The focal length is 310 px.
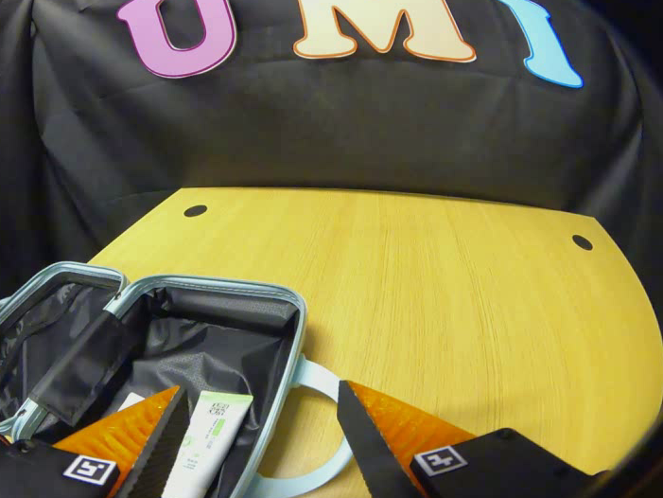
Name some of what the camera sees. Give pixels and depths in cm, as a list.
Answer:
- white tube (206, 447): 20.4 cm
- suitcase (183, 319): 35.5 cm
- table (410, 291): 42.9 cm

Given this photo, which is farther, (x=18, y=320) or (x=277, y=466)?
(x=18, y=320)

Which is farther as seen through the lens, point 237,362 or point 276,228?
point 276,228

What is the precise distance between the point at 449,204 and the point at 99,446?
70.8 centimetres

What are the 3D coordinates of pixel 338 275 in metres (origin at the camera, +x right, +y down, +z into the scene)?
(0.011, 0.046, 0.458)

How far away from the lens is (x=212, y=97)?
0.537m

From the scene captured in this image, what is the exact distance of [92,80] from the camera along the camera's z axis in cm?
46.8

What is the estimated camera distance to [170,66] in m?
0.476

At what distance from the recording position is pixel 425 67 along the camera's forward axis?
0.484 meters

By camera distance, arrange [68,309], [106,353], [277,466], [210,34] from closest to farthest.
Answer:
[277,466]
[106,353]
[68,309]
[210,34]

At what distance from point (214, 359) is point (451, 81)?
0.680 m

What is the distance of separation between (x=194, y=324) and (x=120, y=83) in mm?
657

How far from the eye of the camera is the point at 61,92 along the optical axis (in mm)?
471

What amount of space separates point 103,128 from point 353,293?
0.762 metres

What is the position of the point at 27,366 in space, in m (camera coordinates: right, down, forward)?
(-0.405, 0.189, 0.227)

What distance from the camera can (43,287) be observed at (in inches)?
13.18

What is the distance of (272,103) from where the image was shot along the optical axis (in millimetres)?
550

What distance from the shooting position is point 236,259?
1.644 feet
